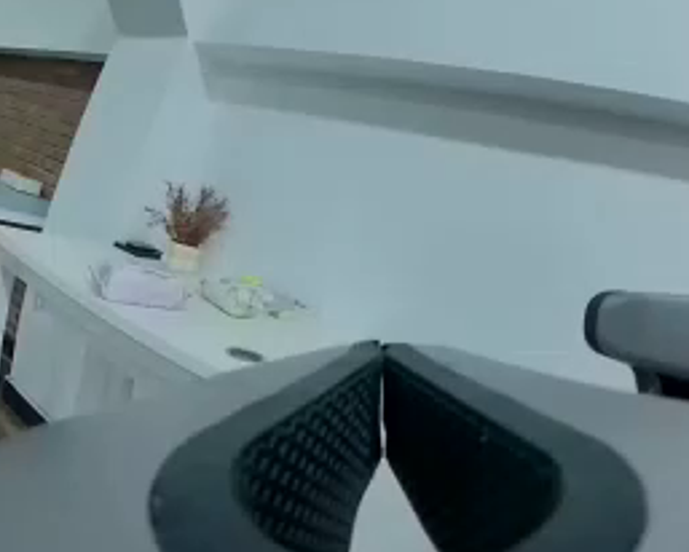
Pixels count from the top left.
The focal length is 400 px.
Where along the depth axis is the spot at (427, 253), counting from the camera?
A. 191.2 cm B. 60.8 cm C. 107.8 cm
C. 107.8 cm
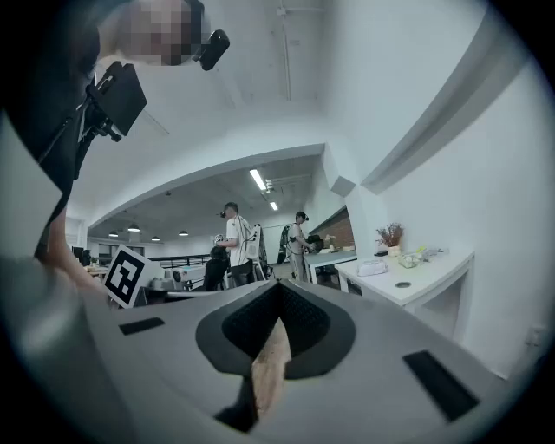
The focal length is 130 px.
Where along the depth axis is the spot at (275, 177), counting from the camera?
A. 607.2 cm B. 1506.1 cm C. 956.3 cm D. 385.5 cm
D. 385.5 cm
